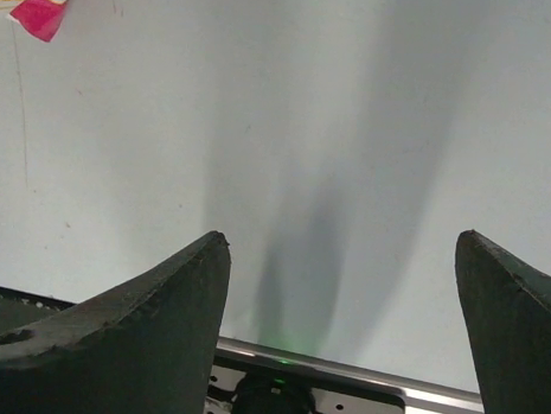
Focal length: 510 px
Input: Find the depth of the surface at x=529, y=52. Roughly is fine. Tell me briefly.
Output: Its depth is about 26 cm.
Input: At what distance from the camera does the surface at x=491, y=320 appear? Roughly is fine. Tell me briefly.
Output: 11 cm from the camera.
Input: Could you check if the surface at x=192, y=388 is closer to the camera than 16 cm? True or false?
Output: True
